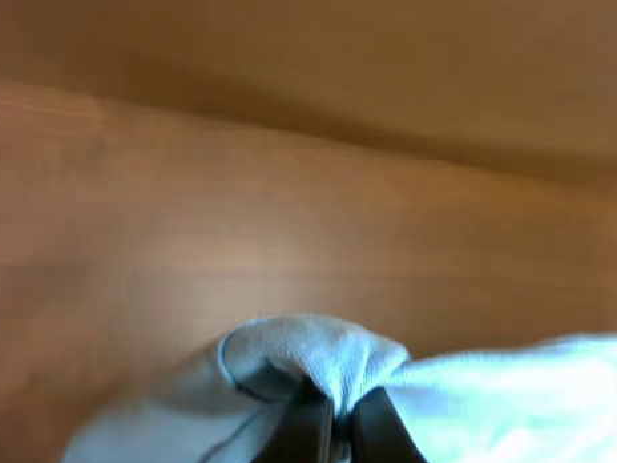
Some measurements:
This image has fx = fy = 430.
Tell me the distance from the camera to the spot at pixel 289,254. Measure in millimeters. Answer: 462
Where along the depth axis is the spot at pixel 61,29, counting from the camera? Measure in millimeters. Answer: 339
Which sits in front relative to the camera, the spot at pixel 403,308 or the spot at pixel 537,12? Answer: spot at pixel 537,12
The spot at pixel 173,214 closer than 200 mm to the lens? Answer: No
